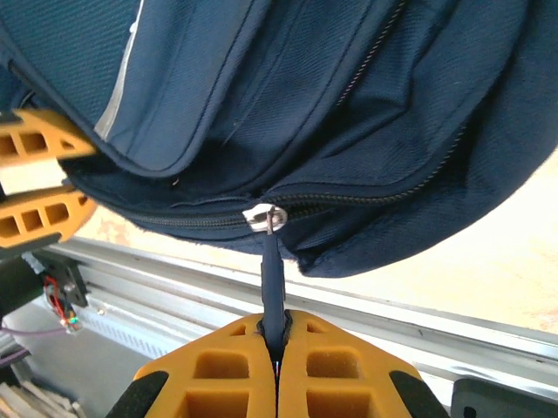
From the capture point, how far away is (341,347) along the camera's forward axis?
2.80 inches

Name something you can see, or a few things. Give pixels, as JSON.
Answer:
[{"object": "metal slider", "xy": [263, 219]}]

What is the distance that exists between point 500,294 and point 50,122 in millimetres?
245

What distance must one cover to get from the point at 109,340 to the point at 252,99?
1.497ft

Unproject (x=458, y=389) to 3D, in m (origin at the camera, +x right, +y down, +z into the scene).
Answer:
(0.106, 0.107, 0.200)

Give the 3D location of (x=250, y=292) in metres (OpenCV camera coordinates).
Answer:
(-0.021, 0.067, 0.272)

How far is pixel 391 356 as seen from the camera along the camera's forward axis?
0.07 metres

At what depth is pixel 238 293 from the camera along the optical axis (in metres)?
0.28

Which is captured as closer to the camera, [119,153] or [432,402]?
[432,402]

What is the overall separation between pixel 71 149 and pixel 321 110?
0.14 metres

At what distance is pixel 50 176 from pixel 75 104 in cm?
23.9

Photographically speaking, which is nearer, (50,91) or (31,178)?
(50,91)

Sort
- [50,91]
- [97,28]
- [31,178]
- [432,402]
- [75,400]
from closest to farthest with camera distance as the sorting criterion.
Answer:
[432,402], [97,28], [50,91], [31,178], [75,400]

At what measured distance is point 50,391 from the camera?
704 millimetres

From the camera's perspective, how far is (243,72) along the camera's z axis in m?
0.12

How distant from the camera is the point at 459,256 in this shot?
174mm

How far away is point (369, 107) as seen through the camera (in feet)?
0.38

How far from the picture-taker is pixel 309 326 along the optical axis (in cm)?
8.3
